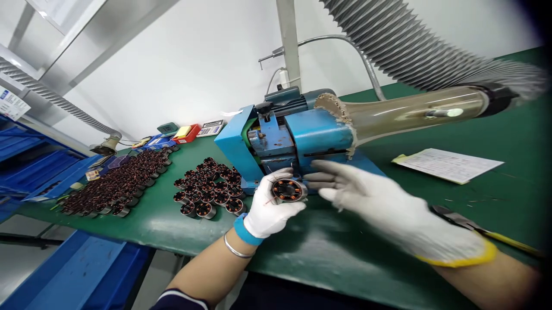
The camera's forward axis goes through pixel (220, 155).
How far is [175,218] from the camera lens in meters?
0.42

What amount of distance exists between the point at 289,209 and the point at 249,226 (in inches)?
3.06

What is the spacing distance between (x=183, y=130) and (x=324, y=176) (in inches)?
33.91

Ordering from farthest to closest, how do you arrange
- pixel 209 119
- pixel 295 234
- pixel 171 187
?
1. pixel 209 119
2. pixel 171 187
3. pixel 295 234

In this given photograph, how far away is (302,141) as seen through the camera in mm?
221

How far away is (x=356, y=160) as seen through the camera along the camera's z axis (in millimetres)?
280

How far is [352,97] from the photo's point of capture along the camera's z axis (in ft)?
2.06

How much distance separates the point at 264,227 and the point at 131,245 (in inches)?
20.87

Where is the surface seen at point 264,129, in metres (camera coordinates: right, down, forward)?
(0.097, -0.075, 0.301)

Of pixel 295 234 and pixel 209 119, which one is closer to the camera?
pixel 295 234

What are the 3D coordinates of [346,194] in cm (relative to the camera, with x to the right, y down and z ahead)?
(14.7, 6.2, 15.9)

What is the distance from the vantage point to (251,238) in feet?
0.71

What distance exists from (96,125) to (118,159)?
1.188ft

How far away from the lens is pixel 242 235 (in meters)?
0.22

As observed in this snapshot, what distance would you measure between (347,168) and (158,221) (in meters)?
0.51

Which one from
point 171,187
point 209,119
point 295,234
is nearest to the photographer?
point 295,234

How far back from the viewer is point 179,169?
700mm

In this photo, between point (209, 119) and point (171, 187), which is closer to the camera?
point (171, 187)

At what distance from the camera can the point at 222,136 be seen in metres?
0.25

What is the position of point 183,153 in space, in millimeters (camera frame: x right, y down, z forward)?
(-223, -5, 820)

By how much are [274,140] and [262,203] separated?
152 millimetres

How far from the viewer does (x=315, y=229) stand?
1.135 feet
